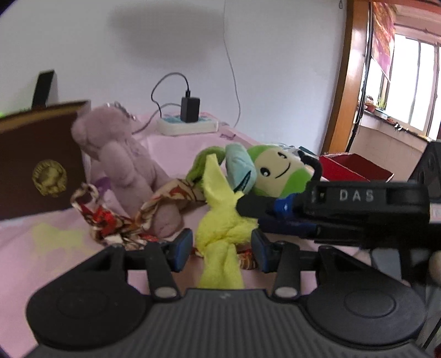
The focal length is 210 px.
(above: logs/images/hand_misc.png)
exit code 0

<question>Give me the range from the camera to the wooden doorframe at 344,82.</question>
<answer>1102 mm</answer>
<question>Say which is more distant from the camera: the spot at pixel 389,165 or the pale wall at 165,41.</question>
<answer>The spot at pixel 389,165</answer>
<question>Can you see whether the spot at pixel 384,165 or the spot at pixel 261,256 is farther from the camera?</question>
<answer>The spot at pixel 384,165</answer>
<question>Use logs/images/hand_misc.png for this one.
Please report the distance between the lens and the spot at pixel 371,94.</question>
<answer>1431 mm</answer>
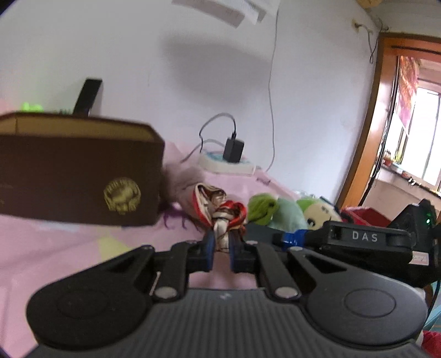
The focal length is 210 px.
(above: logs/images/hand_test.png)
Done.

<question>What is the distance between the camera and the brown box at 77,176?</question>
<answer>174 mm</answer>
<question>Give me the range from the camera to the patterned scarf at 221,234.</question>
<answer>131 mm</answer>
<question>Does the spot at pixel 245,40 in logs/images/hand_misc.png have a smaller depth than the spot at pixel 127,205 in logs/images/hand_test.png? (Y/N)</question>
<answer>N</answer>
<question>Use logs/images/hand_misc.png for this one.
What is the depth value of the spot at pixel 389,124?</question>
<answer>1606 mm</answer>
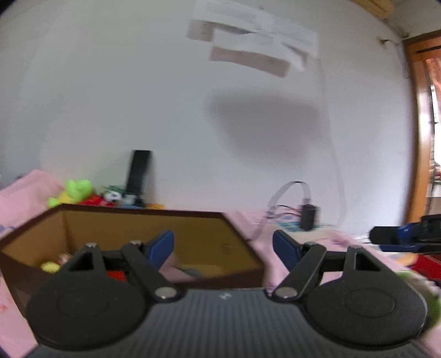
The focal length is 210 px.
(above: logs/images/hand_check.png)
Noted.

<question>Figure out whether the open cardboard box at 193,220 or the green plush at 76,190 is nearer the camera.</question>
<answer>The open cardboard box</answer>
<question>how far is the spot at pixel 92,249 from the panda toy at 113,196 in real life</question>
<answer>585 mm</answer>
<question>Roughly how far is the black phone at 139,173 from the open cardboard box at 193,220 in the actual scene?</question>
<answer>385 mm</answer>
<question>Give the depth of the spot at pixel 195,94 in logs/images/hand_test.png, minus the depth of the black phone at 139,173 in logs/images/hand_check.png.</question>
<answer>101 mm</answer>
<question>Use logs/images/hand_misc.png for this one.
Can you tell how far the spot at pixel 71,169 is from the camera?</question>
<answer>174 mm</answer>
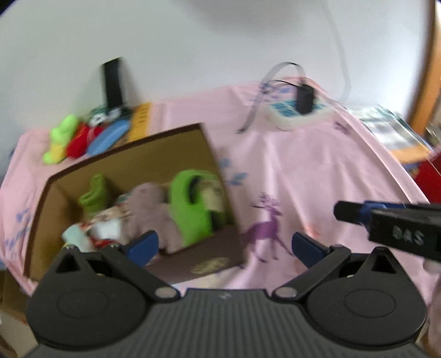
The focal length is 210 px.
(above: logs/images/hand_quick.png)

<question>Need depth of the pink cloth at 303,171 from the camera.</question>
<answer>364 mm</answer>
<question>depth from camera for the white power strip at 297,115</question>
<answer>438 mm</answer>
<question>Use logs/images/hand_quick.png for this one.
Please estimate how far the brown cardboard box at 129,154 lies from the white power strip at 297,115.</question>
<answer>363 mm</answer>
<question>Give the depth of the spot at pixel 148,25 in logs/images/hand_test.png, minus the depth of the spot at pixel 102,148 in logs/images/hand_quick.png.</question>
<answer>102 mm</answer>
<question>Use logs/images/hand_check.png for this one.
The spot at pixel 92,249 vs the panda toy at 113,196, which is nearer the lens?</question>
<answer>The spot at pixel 92,249</answer>
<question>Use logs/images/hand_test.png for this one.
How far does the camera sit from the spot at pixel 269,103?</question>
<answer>875 mm</answer>
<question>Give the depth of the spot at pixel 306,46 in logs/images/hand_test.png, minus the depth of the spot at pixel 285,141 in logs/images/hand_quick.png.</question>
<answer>388 mm</answer>
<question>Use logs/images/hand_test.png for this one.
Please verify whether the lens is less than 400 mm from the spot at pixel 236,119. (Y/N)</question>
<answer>N</answer>
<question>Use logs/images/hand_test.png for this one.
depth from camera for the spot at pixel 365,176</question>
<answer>1338 mm</answer>
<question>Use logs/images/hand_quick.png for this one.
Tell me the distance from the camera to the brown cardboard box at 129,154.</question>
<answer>314 mm</answer>
